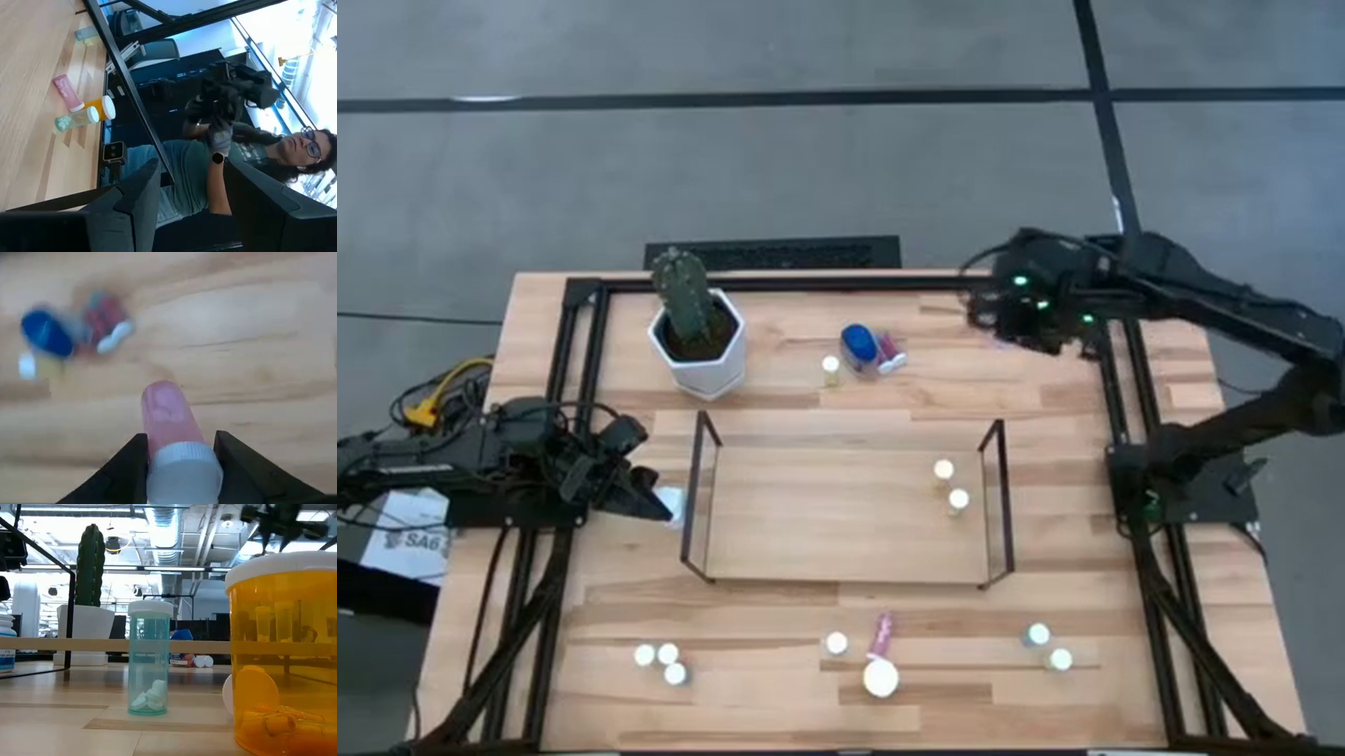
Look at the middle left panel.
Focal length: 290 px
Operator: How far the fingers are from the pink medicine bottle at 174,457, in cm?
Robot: 2.2
